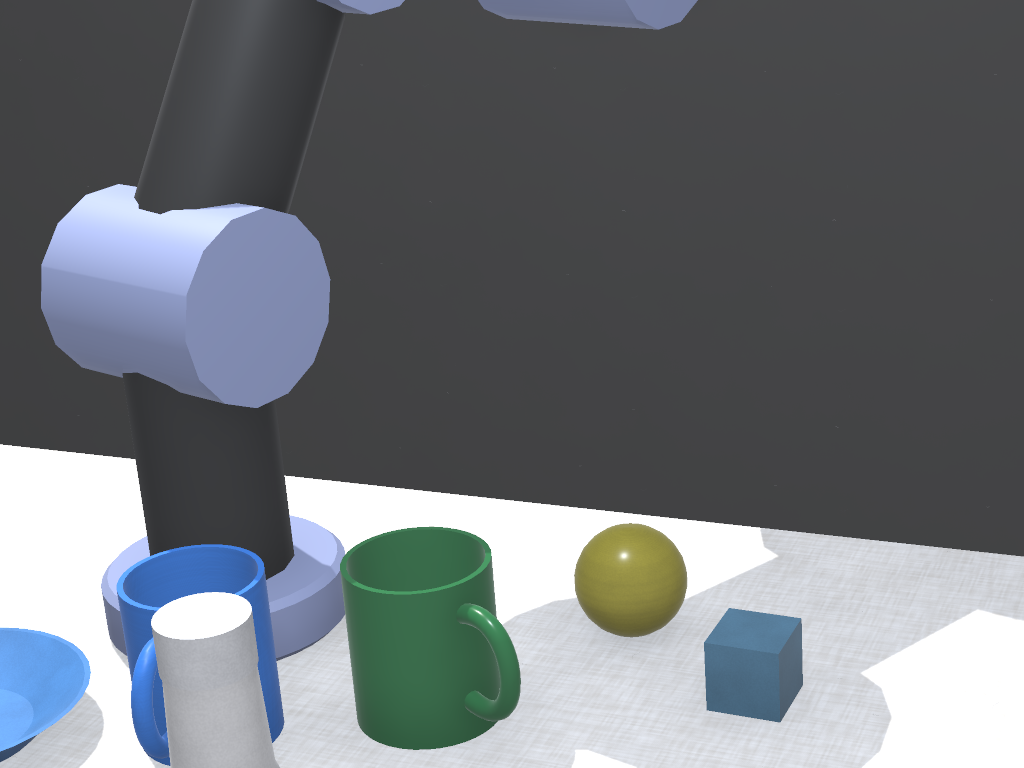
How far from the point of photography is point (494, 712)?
91.0cm

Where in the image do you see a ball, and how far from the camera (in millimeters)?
(630, 580), 990 millimeters

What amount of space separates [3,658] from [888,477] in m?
0.562

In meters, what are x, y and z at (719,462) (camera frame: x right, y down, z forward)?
(0.138, 0.052, 1.282)

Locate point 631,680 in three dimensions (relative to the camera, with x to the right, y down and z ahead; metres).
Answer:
(0.061, 0.151, 0.981)

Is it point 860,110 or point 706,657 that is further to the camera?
point 860,110

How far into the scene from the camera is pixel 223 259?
3.121 ft

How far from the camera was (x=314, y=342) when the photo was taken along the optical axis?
1013 mm

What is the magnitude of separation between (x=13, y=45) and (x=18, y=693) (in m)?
0.564

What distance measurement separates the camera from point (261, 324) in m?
0.980

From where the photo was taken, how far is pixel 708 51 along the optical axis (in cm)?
118.3

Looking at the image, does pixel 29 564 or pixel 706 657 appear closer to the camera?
pixel 706 657

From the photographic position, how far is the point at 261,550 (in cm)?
103.2

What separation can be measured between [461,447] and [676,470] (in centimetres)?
15.9

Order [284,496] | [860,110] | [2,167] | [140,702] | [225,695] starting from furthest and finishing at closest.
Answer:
[2,167] > [860,110] > [284,496] > [140,702] > [225,695]

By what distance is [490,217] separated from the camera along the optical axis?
1.283 metres

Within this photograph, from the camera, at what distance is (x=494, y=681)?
94.5 cm

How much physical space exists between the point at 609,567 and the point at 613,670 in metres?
0.053
